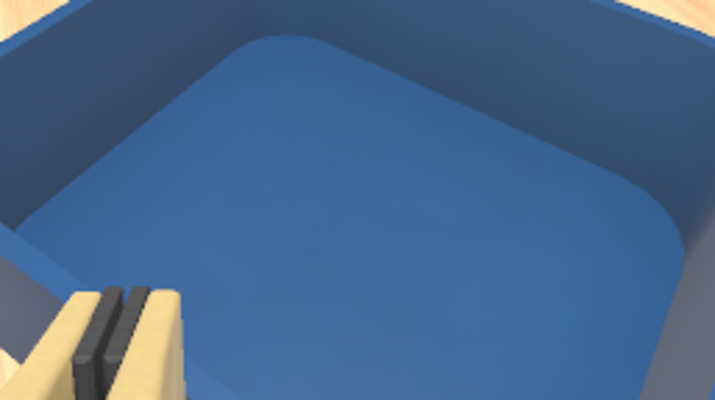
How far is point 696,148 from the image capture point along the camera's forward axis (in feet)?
0.797

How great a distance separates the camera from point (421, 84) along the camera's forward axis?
294mm

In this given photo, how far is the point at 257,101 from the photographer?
0.915 feet

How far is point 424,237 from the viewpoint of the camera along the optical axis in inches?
9.69

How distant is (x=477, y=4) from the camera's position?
0.834 feet

